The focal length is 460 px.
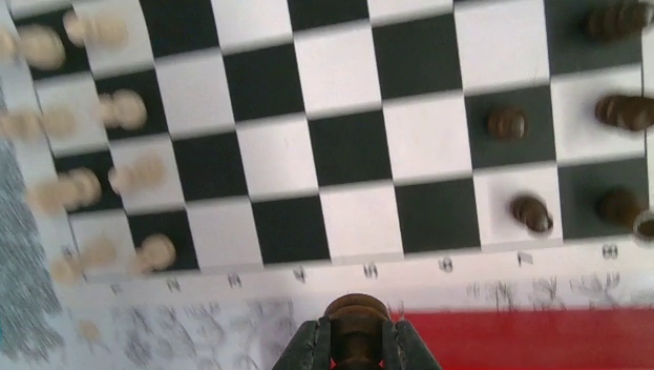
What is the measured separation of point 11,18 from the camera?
0.25 metres

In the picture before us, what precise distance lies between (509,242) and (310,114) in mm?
113

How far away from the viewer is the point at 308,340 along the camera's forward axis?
81 millimetres

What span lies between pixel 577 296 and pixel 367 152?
4.77 inches

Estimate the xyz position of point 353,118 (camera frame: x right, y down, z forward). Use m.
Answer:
(0.013, -0.032, 0.215)

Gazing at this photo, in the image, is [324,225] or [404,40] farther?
[324,225]

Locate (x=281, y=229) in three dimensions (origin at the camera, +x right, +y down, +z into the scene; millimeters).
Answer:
(-23, 23, 236)

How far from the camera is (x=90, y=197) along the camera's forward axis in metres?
0.25

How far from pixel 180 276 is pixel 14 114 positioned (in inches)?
4.49

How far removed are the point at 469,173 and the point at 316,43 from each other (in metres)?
0.09

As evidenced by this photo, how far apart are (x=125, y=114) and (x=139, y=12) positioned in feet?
0.17

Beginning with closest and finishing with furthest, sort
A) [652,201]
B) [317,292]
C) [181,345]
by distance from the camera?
[652,201] < [317,292] < [181,345]

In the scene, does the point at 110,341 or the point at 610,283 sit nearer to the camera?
the point at 610,283

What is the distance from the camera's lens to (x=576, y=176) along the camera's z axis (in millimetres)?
198

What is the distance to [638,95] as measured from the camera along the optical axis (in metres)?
0.17

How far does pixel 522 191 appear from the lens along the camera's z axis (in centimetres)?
20.5

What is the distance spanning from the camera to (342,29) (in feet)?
0.68

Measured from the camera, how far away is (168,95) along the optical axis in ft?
0.77

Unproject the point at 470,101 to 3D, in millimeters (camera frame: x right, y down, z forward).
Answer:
(65, -38, 202)

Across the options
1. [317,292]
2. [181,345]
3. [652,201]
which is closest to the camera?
[652,201]

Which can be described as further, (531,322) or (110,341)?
(110,341)

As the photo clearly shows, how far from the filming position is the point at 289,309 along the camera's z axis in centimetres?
24.5

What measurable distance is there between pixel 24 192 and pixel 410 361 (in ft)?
0.89
